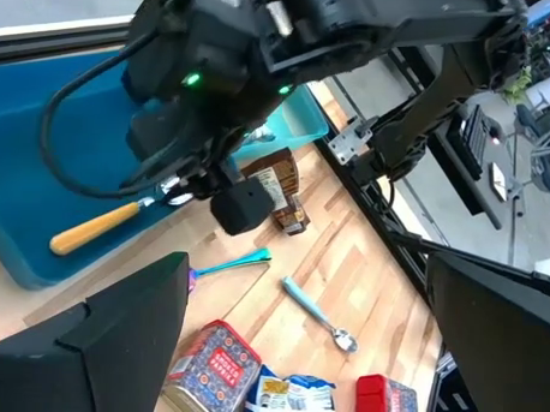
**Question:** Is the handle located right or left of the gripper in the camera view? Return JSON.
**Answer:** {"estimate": "left"}

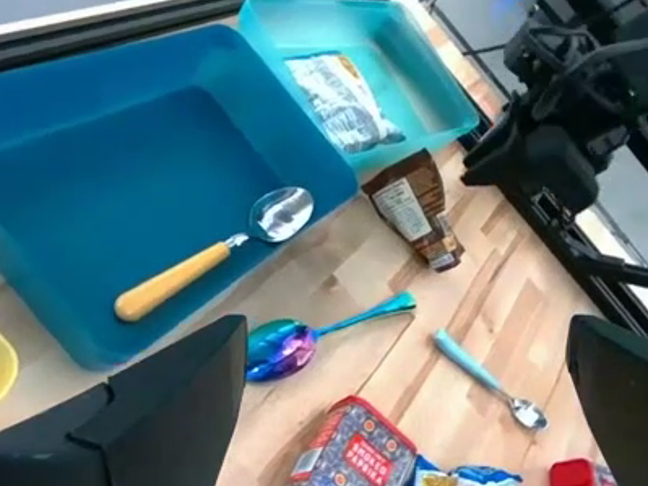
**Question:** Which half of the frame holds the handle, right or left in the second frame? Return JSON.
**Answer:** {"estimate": "left"}

